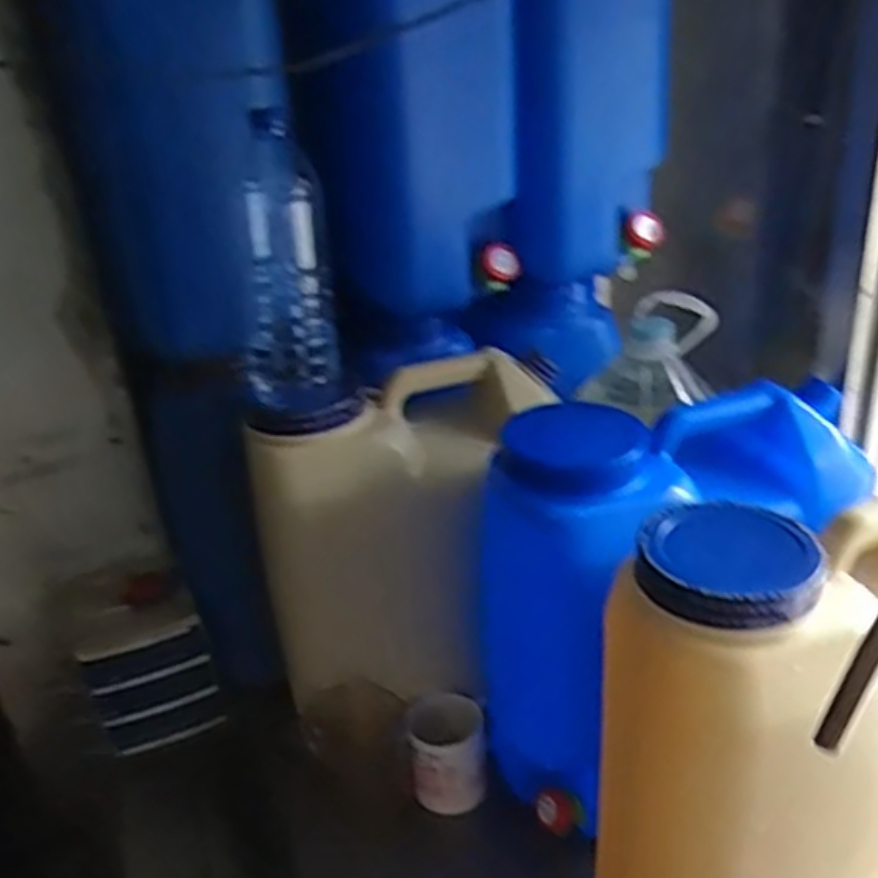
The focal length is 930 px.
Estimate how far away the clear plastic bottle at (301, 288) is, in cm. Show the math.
Endpoints: (259, 107), (301, 427)
Actual size ~ 29.2 cm
Apparent size = sqrt((301 - 259)**2 + (427 - 107)**2) = 323 px
Distance from the camera = focal length * actual size / apparent size = 930 * 29.2 / 323 = 84.1 cm
